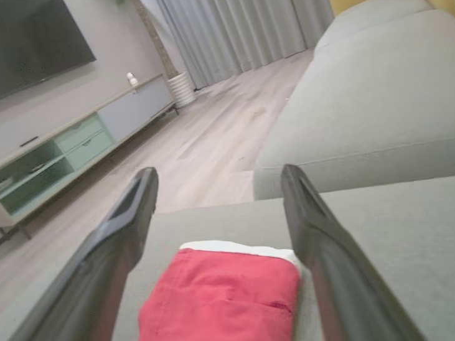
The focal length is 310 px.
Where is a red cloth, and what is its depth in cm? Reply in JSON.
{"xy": [218, 306], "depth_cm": 27.3}
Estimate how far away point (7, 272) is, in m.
1.664
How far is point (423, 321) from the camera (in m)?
0.231
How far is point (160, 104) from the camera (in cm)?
317.2
